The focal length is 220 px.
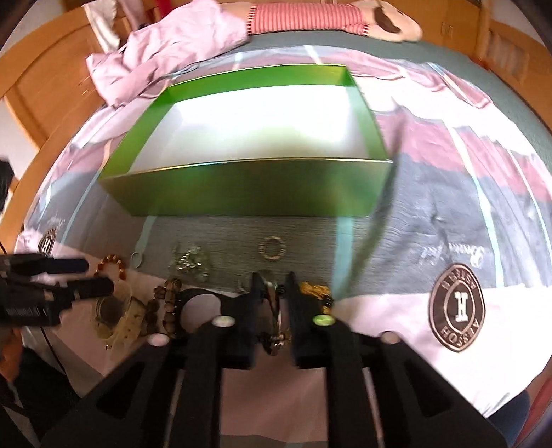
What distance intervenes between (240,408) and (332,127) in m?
0.321

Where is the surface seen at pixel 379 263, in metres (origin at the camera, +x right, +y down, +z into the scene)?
(0.083, 0.032, 0.158)

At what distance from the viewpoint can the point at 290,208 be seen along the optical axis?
0.191 m

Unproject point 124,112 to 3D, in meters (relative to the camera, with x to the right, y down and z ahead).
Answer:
(-0.387, -0.287, 0.402)

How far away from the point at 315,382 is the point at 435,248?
0.158 metres

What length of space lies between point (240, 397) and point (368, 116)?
0.854ft

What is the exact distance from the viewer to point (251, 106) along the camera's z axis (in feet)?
0.987

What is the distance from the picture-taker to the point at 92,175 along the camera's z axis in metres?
0.298

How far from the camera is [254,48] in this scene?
546mm

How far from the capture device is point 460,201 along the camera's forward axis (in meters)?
0.185

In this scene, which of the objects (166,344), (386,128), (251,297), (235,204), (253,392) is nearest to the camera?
(166,344)

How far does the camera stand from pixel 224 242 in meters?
0.198

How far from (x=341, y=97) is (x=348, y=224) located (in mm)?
203

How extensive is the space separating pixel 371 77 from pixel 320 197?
372 millimetres

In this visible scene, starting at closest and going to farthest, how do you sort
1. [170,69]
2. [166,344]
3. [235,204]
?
1. [166,344]
2. [235,204]
3. [170,69]

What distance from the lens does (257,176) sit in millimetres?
157

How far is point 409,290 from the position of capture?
153mm

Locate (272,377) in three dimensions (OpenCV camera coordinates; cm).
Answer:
(-0.2, 11.6, 13.5)

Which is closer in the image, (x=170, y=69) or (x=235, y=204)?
(x=235, y=204)

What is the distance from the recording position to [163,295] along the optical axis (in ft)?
0.570

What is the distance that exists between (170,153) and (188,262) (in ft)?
0.592

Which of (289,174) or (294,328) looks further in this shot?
(289,174)

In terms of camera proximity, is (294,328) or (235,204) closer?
(294,328)
